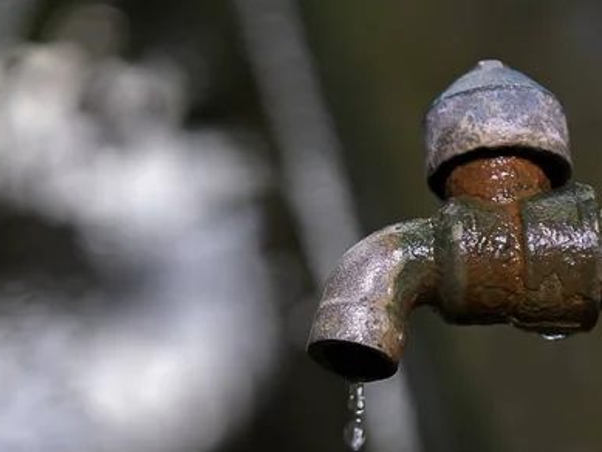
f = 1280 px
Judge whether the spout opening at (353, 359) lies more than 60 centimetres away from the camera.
no
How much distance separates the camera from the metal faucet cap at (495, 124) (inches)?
Somewhere near 9.4 inches.
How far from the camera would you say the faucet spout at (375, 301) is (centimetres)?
It's about 23.1 centimetres away.
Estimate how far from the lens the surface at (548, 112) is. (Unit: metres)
It's roughly 0.242 metres from the lens.
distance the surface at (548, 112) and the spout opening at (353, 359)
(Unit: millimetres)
Approximately 60 millimetres.
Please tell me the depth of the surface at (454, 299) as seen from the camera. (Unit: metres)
Somewhere near 0.235 metres.
